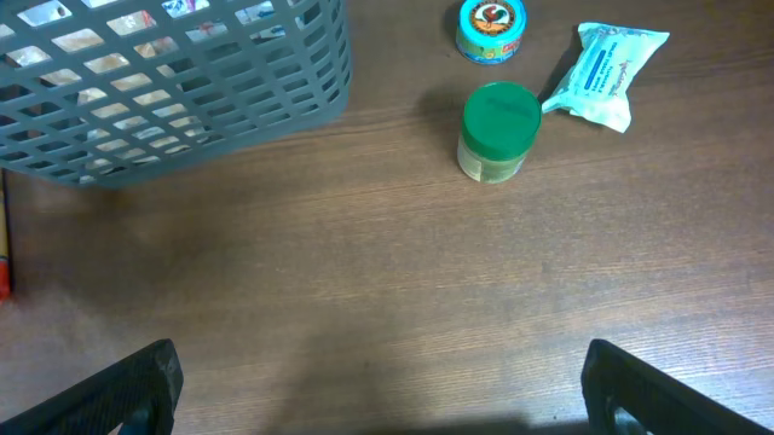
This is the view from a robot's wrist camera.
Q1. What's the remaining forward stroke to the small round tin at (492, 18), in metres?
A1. Roughly 0.406 m.

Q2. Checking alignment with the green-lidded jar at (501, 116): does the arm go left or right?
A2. Should be right.

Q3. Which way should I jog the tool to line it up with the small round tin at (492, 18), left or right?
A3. Right!

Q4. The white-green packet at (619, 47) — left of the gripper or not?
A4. no

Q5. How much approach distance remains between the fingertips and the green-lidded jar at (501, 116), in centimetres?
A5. Something like 27.0 cm.

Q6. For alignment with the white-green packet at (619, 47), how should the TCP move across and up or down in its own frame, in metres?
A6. It's 0.240 m right and 0.063 m up in the gripper's frame.

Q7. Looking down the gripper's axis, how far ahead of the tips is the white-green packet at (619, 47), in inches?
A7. Roughly 14.3 in ahead of the tips.

